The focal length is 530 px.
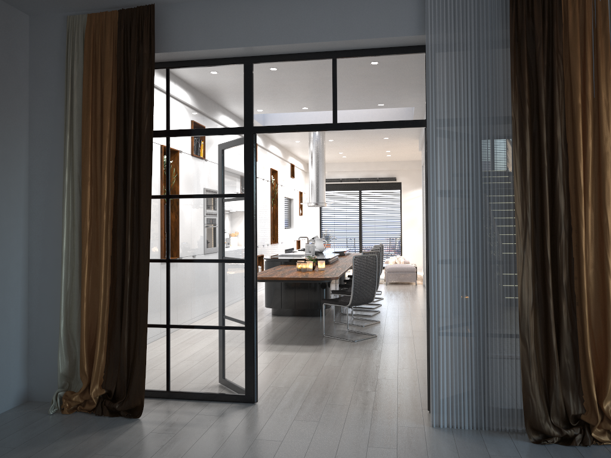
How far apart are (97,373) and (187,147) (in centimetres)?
184

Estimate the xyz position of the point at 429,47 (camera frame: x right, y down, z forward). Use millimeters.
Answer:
(860, -1160, 3655)

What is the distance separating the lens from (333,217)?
1702 cm

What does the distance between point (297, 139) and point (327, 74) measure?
8136mm

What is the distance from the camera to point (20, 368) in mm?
4119

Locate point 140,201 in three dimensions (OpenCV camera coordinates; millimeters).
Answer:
(-1214, -98, 3892)

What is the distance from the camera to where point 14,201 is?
407 centimetres

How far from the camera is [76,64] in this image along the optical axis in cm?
413

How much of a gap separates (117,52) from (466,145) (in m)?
2.68

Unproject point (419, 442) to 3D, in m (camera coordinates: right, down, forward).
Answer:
(0.72, 1.43, 3.33)

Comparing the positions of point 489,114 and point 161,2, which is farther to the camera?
point 161,2

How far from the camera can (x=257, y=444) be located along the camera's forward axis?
3.32 m

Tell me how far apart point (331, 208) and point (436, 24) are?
43.5 feet

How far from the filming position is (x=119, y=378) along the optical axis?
3.87 metres

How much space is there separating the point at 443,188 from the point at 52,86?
3.13 meters

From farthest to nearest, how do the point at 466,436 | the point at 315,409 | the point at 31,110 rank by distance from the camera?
the point at 31,110, the point at 315,409, the point at 466,436

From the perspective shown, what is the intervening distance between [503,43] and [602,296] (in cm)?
178

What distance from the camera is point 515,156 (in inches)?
135

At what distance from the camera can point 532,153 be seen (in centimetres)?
345

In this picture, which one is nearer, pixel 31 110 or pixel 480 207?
pixel 480 207

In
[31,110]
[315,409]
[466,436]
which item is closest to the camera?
[466,436]

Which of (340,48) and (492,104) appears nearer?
(492,104)

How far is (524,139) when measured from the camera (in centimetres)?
343
